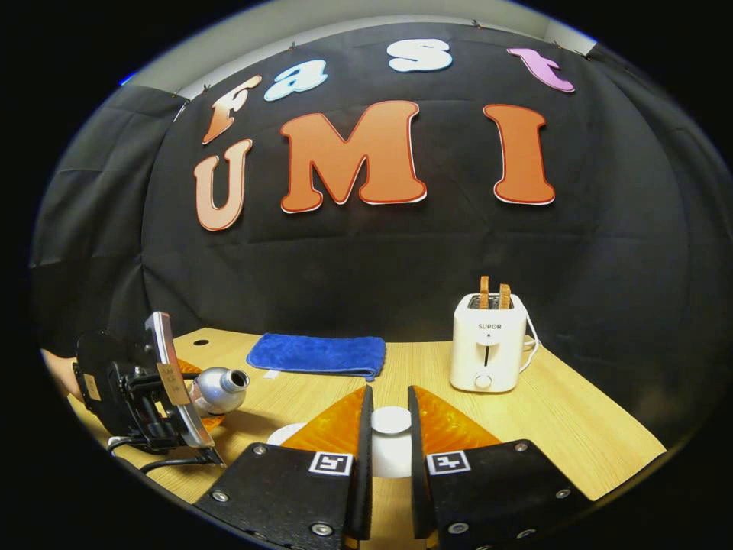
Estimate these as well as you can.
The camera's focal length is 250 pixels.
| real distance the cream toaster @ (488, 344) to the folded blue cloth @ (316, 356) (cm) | 38.0 |
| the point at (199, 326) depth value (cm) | 80.4 |
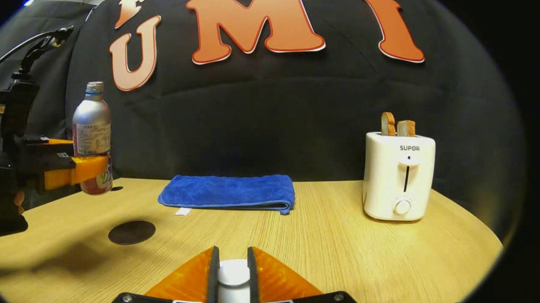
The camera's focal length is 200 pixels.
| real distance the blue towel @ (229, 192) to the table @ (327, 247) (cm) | 27.3 |
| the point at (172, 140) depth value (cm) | 56.9 |
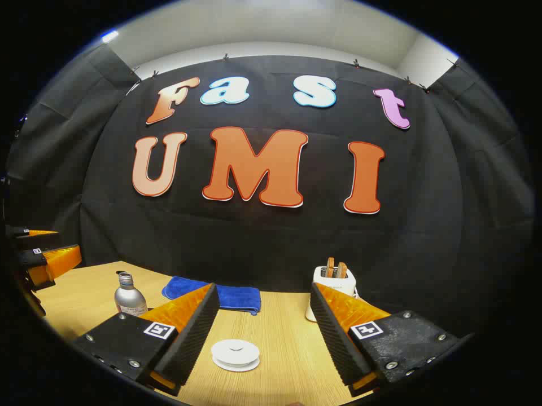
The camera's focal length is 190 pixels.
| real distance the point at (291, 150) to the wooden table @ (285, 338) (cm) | 66.6 |
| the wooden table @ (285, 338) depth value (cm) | 33.3 |
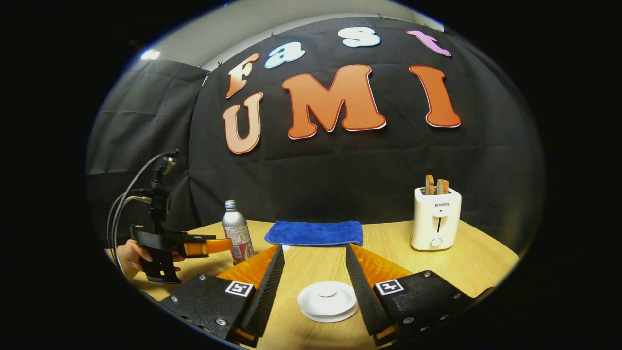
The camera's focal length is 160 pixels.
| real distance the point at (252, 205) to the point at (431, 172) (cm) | 79.6 |
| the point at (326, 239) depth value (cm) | 45.0 |
